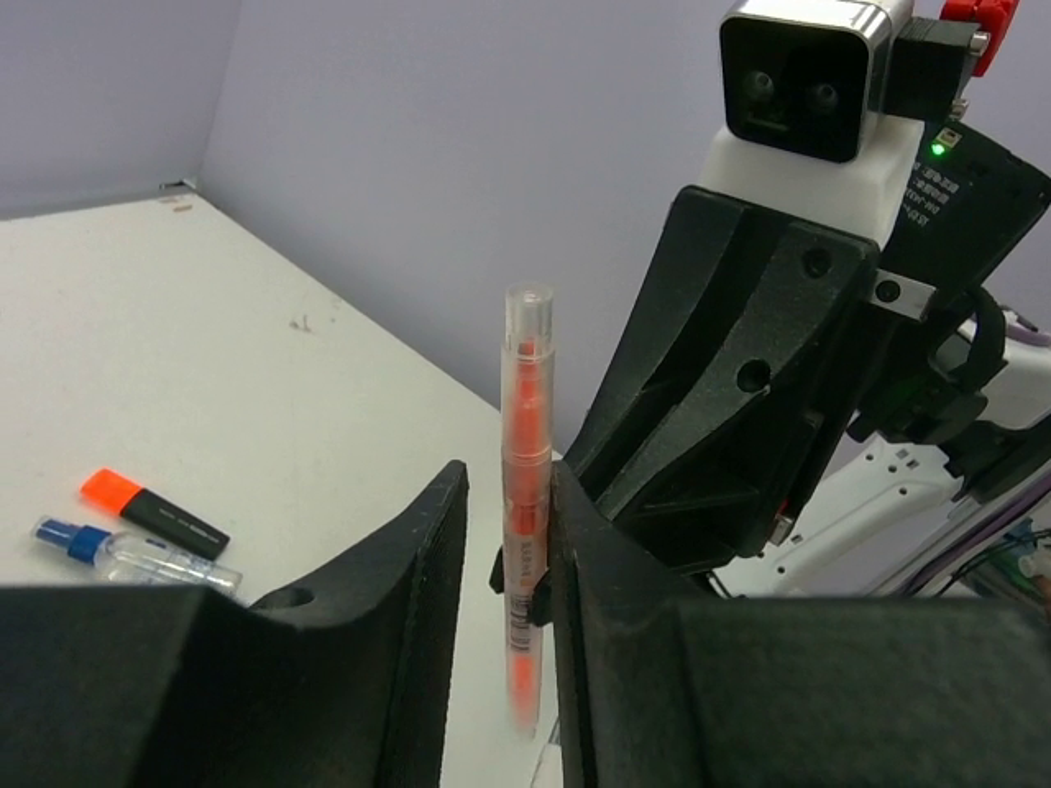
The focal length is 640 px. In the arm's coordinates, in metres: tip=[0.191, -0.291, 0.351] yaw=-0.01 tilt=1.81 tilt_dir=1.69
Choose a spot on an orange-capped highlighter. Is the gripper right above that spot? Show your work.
Orange-capped highlighter: pixel (156, 509)
Going straight down, the gripper lands: below the image
Gap right in the image: about -0.134 m
Gap up in the image: about 0.238 m
Image right, in the arm's axes = (cos(yaw), sin(yaw)) = (cos(-0.01), sin(-0.01)) = (1.000, -0.010)
Image up, in the arm's axes = (-sin(yaw), cos(yaw)) = (0.010, 1.000)
Move = gap right * image right + gap up * image up = -0.134 * (1.000, -0.010) + 0.238 * (0.010, 1.000) = (-0.132, 0.239) m
New position = tip + move = (0.191, -0.291) + (-0.132, 0.239) = (0.059, -0.052) m
Distance to move = sqrt((-0.132)^2 + 0.239^2) = 0.273 m
Lined up (within 0.02 m)? 0.273 >= 0.02, so no
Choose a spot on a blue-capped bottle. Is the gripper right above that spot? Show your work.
Blue-capped bottle: pixel (140, 558)
Going straight down, the gripper lands: below the image
Gap right in the image: about -0.123 m
Gap up in the image: about 0.188 m
Image right, in the arm's axes = (cos(yaw), sin(yaw)) = (cos(-0.01), sin(-0.01)) = (1.000, -0.010)
Image up, in the arm's axes = (-sin(yaw), cos(yaw)) = (0.010, 1.000)
Move = gap right * image right + gap up * image up = -0.123 * (1.000, -0.010) + 0.188 * (0.010, 1.000) = (-0.121, 0.189) m
New position = tip + move = (0.191, -0.291) + (-0.121, 0.189) = (0.070, -0.102) m
Distance to move = sqrt((-0.121)^2 + 0.189^2) = 0.224 m
Lined up (within 0.02 m)? 0.224 >= 0.02, so no
